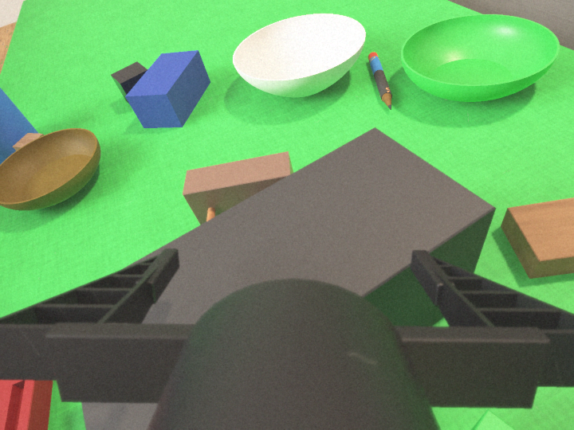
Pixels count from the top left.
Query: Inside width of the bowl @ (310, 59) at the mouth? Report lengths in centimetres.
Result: 15 cm
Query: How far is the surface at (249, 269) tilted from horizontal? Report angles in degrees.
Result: 0 deg
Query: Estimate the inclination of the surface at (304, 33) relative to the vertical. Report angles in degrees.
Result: 38 deg
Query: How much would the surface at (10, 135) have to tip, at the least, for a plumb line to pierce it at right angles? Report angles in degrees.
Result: 89 deg
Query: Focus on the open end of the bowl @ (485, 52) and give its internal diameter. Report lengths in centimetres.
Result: 14 cm
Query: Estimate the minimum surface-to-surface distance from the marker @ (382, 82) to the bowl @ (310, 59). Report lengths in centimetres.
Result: 2 cm
